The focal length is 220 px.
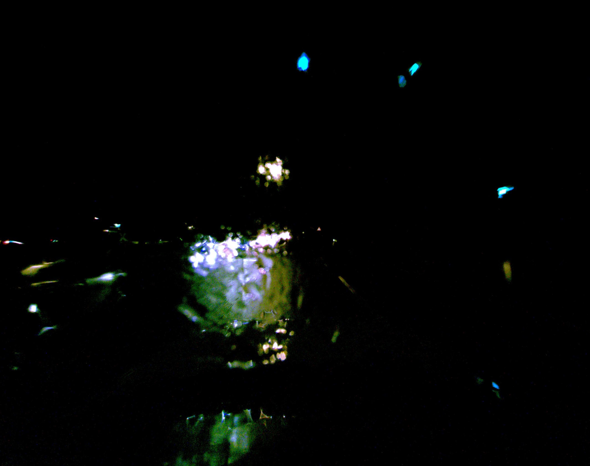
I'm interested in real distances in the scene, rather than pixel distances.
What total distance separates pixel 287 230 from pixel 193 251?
1030 centimetres

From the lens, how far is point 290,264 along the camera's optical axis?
12.0 meters

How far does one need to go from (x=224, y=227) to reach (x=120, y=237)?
753cm

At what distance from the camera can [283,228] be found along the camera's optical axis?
25.5 m

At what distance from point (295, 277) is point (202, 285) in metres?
3.15

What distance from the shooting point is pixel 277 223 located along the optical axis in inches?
1007

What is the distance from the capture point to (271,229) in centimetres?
2548

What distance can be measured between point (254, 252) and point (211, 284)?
12312mm

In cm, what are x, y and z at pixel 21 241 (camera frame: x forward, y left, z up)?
(3327, 4179, -144)

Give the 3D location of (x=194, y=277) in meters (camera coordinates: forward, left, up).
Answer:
(8.66, 4.10, -1.76)

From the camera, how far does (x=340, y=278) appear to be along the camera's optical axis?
25.9ft

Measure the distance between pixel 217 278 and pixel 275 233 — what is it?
687 inches

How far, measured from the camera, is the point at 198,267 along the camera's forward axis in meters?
11.5

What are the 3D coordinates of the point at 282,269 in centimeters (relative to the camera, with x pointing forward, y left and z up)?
(1014, 78, -171)

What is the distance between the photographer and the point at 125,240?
54.6 ft

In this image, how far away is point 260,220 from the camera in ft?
83.0

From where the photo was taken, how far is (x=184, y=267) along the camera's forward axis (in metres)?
11.6
